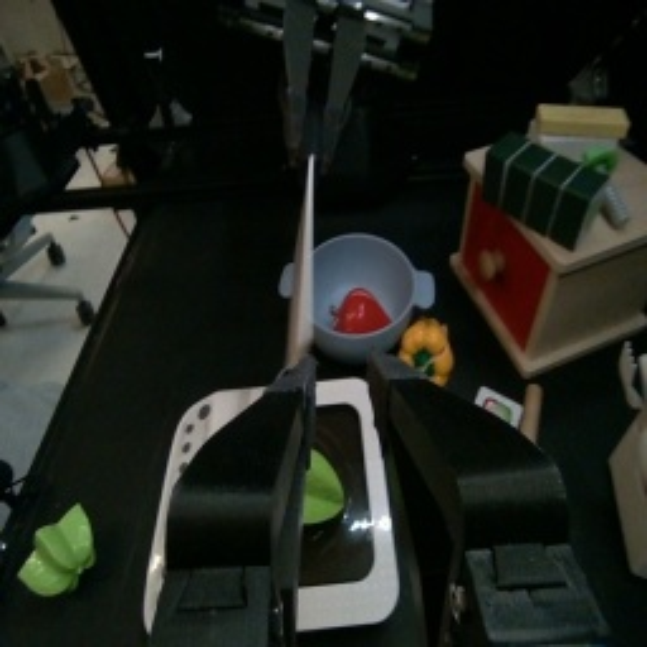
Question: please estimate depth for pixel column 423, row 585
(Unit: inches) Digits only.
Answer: 4.0

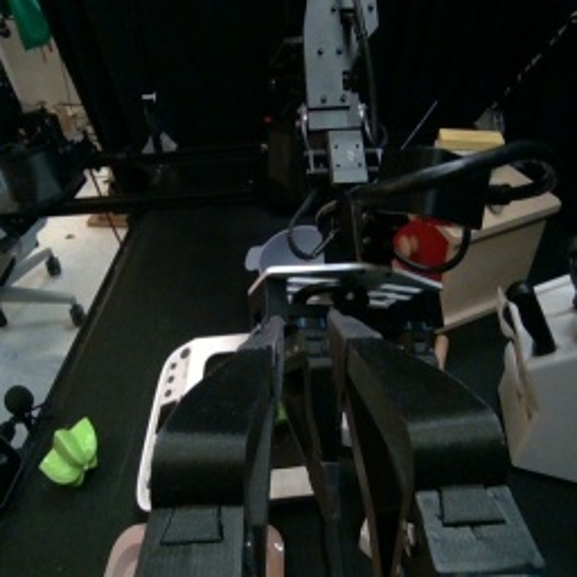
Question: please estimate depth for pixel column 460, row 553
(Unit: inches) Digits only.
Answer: 2.6

